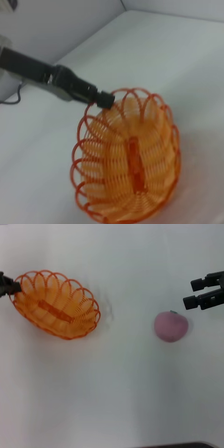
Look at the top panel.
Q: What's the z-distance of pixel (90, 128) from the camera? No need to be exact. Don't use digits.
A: Forty-eight centimetres.
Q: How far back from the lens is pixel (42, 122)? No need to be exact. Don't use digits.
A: Seventy centimetres.
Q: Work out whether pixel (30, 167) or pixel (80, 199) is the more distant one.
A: Pixel (30, 167).
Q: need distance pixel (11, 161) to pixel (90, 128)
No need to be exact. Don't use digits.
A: Twenty-three centimetres.
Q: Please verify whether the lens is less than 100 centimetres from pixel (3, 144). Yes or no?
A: Yes.
